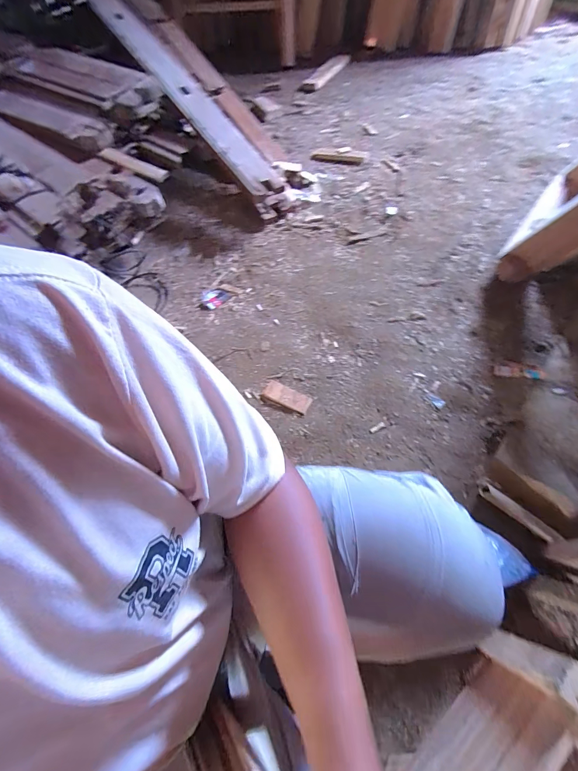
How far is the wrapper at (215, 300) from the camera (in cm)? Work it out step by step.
Edges: (200, 306), (229, 292)
Real size ~ 11.6 cm
Size in the image = sqrt((229 - 200)**2 + (306 - 292)**2) = 32 px
Focal length ~ 330 px
Distance from the camera = focal length * real size / size in the image = 330 * 11.6 / 32 = 119.6 cm
